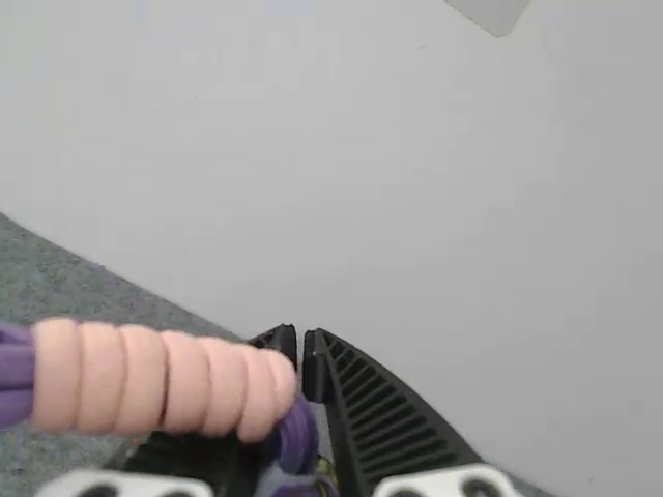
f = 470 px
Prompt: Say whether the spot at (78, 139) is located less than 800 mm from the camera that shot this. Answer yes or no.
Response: Yes

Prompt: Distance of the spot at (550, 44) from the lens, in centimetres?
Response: 38.7

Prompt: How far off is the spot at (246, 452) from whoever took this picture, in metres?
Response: 0.093

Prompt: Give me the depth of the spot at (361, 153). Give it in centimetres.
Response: 42.1

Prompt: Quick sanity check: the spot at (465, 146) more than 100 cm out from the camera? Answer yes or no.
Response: No

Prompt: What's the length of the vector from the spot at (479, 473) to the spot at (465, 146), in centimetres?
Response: 37.7

